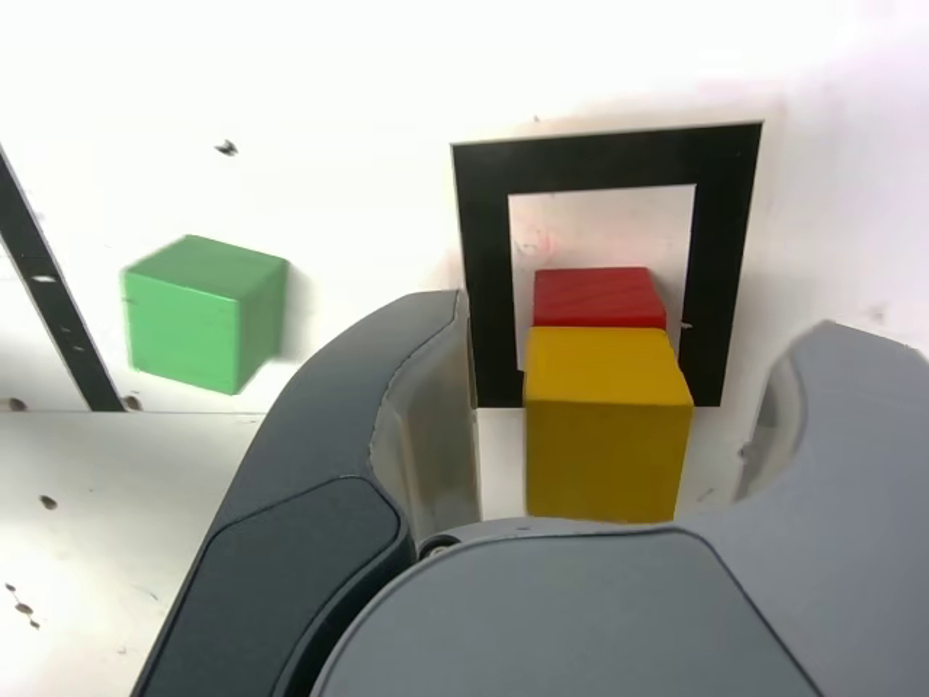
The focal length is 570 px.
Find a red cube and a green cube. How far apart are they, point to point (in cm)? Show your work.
Red cube: at (572, 296), depth ≈ 18.3 cm
Green cube: at (205, 298), depth ≈ 18.5 cm
Difference in the image plane ≈ 12.0 cm
Depth difference = 18.5 - 18.3 = 0.2 cm
Total distance = sqrt(difference in the image plane^2 + depth difference^2) = sqrt(12.0^2 + 0.2^2) = 12.0 cm
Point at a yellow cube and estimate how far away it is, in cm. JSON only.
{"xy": [607, 402], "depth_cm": 13.5}
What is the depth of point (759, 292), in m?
0.200
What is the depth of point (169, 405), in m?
0.264
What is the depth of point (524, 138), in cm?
18.5
